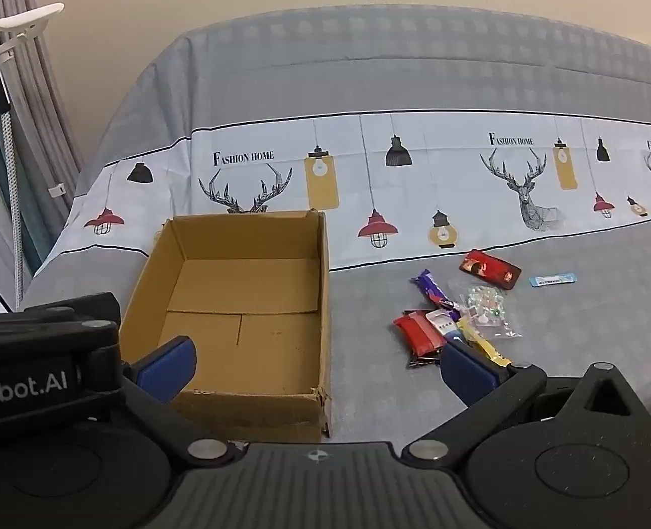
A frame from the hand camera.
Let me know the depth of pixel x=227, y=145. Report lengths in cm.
73.8 cm

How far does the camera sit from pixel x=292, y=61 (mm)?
733 mm

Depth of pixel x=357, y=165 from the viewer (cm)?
75.7 cm

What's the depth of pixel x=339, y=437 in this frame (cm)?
47.5 cm

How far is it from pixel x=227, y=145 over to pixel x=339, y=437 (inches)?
23.4 in

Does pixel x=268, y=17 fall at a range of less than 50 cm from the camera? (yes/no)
no

